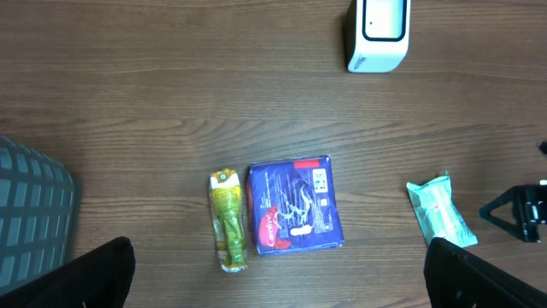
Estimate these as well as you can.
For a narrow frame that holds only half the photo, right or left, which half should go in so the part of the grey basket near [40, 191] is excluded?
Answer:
right
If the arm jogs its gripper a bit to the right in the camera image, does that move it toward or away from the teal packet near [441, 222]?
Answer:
toward
